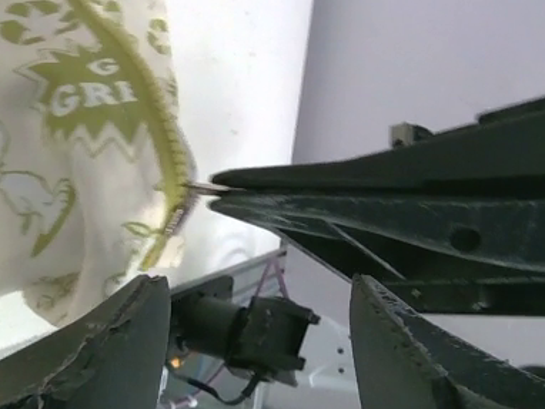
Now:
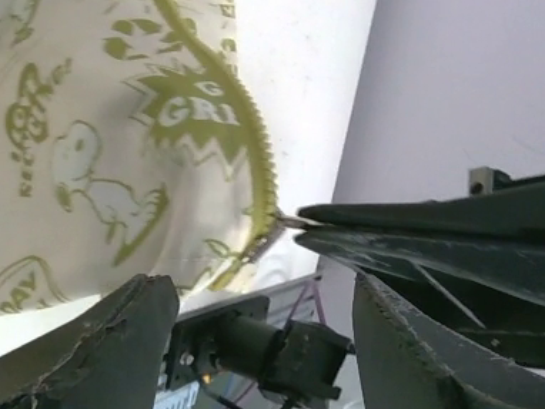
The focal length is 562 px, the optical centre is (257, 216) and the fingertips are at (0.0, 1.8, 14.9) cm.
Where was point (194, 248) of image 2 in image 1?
[115, 234]
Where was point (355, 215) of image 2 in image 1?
[263, 178]
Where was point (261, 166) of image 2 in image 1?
[166, 138]
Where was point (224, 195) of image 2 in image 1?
[131, 176]
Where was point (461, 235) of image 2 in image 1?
[367, 191]
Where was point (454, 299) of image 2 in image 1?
[372, 254]
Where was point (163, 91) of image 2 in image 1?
[53, 79]
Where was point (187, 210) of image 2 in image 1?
[97, 198]
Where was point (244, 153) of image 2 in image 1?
[144, 129]
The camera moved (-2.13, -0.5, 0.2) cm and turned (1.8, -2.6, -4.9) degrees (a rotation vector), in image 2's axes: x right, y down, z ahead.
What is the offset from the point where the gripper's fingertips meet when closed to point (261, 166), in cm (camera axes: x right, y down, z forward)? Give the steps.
In image 1: (166, 138)
Lens distortion: small
Corrected for the turn = (166, 138) rotated by (-1.8, 2.6, 4.9) degrees = (198, 150)
Disparity in x = 198 − 261 = -63 px
Pixels from centre = 198 − 257 = -59 px
Depth = (focal length × move right − pixels from centre × move ahead) ÷ disparity = (562 × (-2.13) − (-59) × 0.2) ÷ (-63) = (-1197.06 − (-11.8)) ÷ (-63) = -1185.26 ÷ (-63) = 18.8 cm
Right of the camera = (x − centre x) × depth ÷ focal length = (261 − 257) × 18.8 ÷ 562 = 0.1 cm
Down from the camera = (y − centre y) × depth ÷ focal length = (166 − 216) × 18.8 ÷ 562 = -1.7 cm
From the fingertips = (right, down, depth) − fingertips = (0.1, -1.7, 18.8) − (0.0, 1.8, 14.9) = (0.1, -3.5, 3.9) cm
Between the fingers? no
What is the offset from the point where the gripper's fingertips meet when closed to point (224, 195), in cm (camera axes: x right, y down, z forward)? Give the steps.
In image 1: (131, 176)
Lens distortion: small
Corrected for the turn = (131, 176) rotated by (-1.8, 2.6, 4.9) degrees = (161, 185)
Disparity in x = 161 − 224 = -63 px
Pixels from centre = 161 − 257 = -96 px
Depth = (focal length × move right − pixels from centre × move ahead) ÷ disparity = (562 × (-2.13) − (-96) × 0.2) ÷ (-63) = (-1197.06 − (-19.2)) ÷ (-63) = -1177.86 ÷ (-63) = 18.7 cm
Right of the camera = (x − centre x) × depth ÷ focal length = (224 − 257) × 18.7 ÷ 562 = -1.1 cm
Down from the camera = (y − centre y) × depth ÷ focal length = (195 − 216) × 18.7 ÷ 562 = -0.7 cm
From the fingertips = (right, down, depth) − fingertips = (-1.1, -0.7, 18.7) − (0.0, 1.8, 14.9) = (-1.1, -2.5, 3.8) cm
Between the fingers? no
